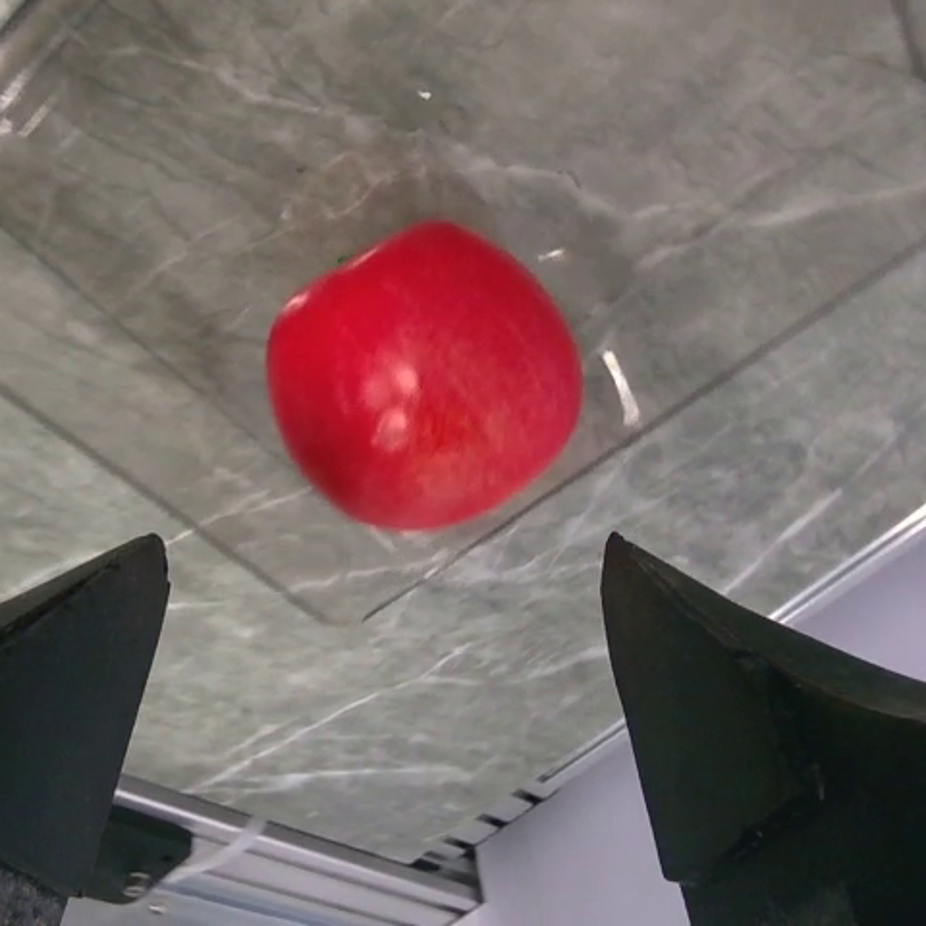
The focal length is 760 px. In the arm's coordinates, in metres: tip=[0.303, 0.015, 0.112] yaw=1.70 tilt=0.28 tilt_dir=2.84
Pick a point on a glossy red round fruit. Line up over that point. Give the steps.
Glossy red round fruit: pixel (425, 373)
Going straight down, the gripper lands at: (368, 466)
Error right in the image ≈ 0.014 m
Error up in the image ≈ 0.021 m
Image right, in the arm's axes = (cos(yaw), sin(yaw)) = (cos(1.70), sin(1.70)) = (-0.129, 0.992)
Image up, in the arm's axes = (-sin(yaw), cos(yaw)) = (-0.992, -0.129)
Move = error right × image right + error up × image up = 0.014 × (-0.129, 0.992) + 0.021 × (-0.992, -0.129) = (-0.023, 0.011) m
Goal = tip + move = (0.303, 0.015) + (-0.023, 0.011) = (0.280, 0.026) m
Length of the move = √((-0.023)² + 0.011²) = 0.025 m
Lined up to begin with (within 0.02 m)? 0.025 ≥ 0.02, so no
